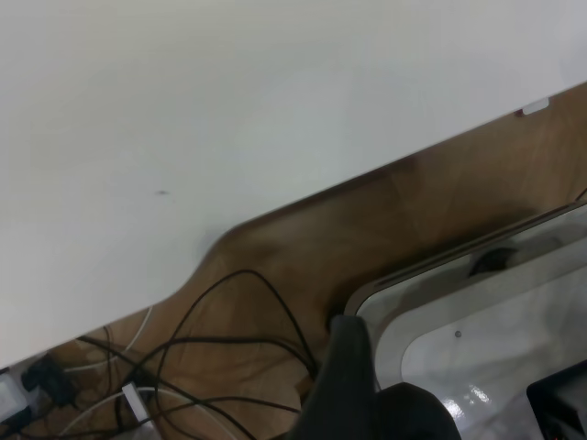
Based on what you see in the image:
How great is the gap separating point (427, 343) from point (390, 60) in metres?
0.536

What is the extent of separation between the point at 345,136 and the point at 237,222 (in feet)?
0.261

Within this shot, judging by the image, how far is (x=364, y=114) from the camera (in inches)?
12.76

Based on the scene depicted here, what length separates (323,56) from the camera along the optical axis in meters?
0.319

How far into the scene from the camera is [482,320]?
777 mm

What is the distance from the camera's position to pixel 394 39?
1.063 feet

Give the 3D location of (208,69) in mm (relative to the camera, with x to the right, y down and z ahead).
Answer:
(-50, -87, 312)

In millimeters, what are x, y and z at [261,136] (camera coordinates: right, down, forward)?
(-21, -51, 318)

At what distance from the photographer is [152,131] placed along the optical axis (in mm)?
310

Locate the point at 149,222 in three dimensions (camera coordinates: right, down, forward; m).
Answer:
(-0.083, -0.002, 0.312)

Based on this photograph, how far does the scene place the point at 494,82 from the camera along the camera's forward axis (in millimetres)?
333

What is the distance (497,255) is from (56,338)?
699 millimetres

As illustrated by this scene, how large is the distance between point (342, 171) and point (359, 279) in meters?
0.665

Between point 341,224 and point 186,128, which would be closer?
point 186,128

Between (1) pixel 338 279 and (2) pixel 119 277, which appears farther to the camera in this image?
(1) pixel 338 279

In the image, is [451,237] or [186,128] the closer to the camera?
[186,128]

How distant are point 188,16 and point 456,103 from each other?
160 millimetres

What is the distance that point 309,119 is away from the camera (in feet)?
1.051

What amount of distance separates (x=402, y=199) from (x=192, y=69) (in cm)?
70.8

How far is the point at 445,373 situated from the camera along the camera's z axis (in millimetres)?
777

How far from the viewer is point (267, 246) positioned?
0.950 metres
